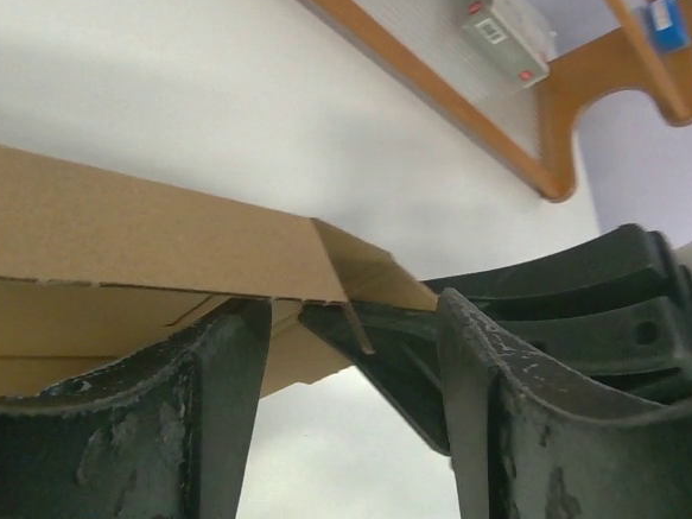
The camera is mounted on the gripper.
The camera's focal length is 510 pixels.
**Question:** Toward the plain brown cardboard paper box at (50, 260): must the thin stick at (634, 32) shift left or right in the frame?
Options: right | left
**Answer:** left

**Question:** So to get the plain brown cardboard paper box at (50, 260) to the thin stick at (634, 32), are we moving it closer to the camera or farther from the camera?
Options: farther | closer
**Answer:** farther

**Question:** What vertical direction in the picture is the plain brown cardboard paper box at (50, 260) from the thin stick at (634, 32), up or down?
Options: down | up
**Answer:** down

